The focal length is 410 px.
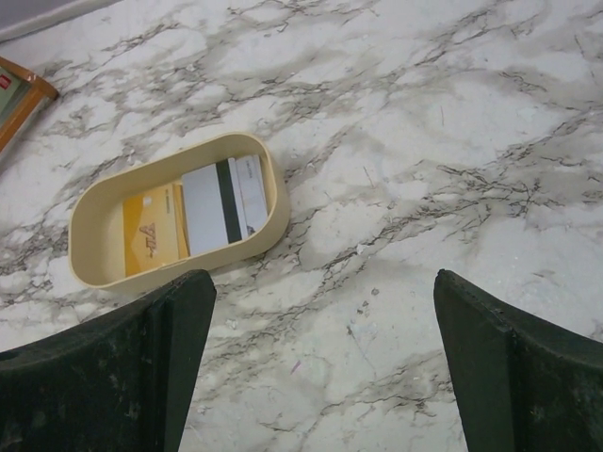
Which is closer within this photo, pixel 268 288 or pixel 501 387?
pixel 501 387

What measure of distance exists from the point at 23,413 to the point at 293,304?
27.1 cm

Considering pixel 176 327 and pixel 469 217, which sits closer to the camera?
pixel 176 327

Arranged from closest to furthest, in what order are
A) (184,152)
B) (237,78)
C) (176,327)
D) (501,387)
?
(501,387) < (176,327) < (184,152) < (237,78)

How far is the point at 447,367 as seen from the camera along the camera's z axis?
0.923 ft

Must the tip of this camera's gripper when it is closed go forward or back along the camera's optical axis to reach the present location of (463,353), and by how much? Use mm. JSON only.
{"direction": "back", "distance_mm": 36}

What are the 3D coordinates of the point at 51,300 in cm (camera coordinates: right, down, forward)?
(-23.6, 7.1, 40.4)

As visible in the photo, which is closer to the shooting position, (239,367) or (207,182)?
(239,367)

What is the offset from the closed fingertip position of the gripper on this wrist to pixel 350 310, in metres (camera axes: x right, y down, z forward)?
(0.031, 0.046, 0.167)

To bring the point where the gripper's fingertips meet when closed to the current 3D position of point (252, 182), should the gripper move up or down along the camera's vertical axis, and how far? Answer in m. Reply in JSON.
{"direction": "up", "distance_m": 0.058}

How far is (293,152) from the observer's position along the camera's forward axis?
1.242 feet

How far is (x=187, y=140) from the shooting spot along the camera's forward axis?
0.420 metres

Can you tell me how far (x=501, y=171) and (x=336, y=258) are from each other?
0.491ft

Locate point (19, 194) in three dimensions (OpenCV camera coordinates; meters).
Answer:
(-0.304, -0.034, 0.465)

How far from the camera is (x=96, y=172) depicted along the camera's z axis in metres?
0.442

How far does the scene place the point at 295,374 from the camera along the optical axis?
0.312 meters

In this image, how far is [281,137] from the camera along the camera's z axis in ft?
1.274

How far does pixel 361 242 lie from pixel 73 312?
27.3 cm

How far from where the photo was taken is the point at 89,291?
39.4 centimetres

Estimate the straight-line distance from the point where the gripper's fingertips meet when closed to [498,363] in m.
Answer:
0.073

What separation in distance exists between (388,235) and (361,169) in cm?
6.6

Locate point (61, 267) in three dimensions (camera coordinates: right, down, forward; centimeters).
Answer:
(-23.1, 4.1, 41.4)

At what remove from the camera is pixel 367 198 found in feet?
1.120

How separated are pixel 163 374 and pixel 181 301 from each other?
0.070 ft

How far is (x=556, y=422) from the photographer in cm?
6.3

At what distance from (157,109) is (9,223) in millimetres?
197

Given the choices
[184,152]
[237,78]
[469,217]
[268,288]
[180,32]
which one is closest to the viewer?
[469,217]
